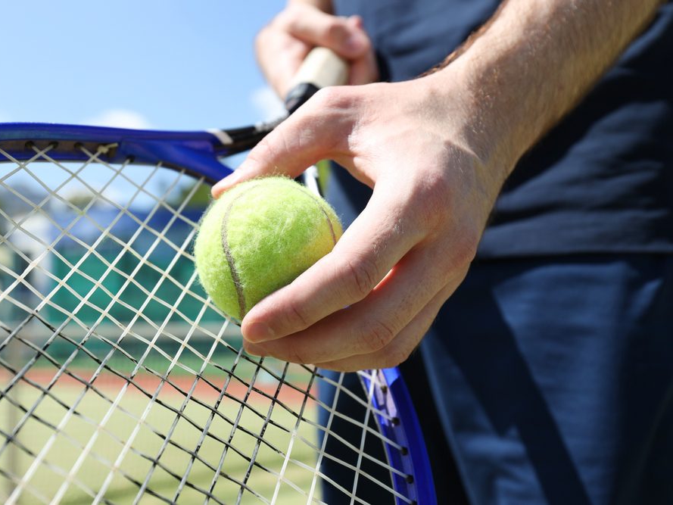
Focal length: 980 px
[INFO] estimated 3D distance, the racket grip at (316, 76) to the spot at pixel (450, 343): 20.1 centimeters.
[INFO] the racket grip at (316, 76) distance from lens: 66.8 centimeters.
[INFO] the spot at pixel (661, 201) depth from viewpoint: 58.9 centimeters.
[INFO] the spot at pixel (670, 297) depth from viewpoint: 58.6 centimeters.
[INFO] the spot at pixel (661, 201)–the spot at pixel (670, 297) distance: 5.8 centimeters.
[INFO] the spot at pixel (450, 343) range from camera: 64.0 centimeters.
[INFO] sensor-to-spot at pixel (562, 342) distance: 60.1 centimeters.
